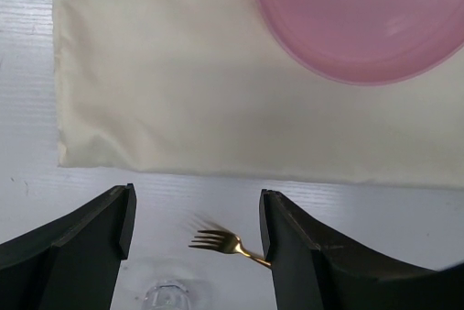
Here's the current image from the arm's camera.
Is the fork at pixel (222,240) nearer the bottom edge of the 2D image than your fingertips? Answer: Yes.
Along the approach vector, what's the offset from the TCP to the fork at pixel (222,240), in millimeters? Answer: 78 mm forward.
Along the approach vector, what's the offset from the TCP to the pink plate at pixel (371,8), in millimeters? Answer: 188 mm forward.
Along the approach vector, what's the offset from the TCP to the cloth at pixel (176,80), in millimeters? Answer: 152 mm forward.
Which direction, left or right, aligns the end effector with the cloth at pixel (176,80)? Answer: I'd say left.
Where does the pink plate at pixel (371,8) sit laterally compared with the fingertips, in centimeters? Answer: Maybe 13.2 cm to the right.
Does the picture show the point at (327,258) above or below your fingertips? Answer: The point at (327,258) appears below the fingertips in the picture.
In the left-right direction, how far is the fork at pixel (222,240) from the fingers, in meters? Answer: 0.018 m to the right or so.
